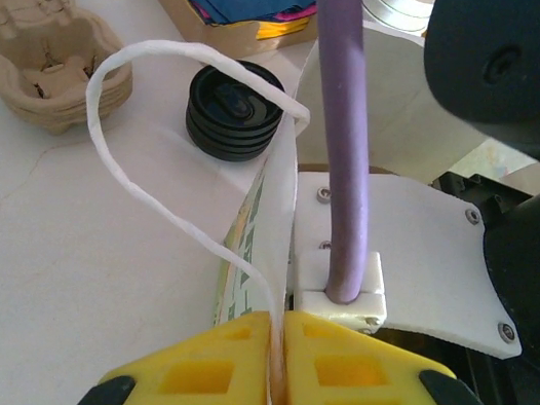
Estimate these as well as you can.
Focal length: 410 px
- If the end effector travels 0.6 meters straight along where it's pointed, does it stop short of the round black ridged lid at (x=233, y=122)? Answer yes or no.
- no
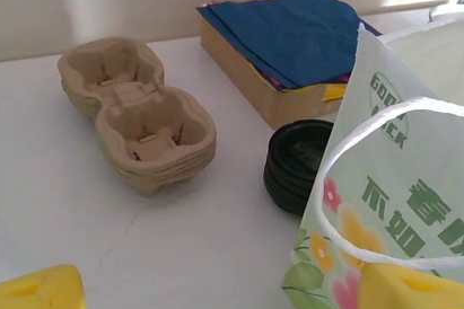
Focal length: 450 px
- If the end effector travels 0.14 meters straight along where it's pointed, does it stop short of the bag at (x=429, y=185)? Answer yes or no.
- no
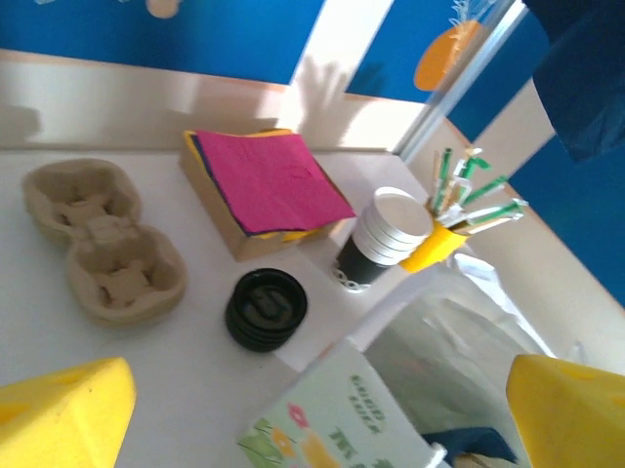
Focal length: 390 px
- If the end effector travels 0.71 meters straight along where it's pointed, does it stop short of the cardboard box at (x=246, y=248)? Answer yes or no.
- no
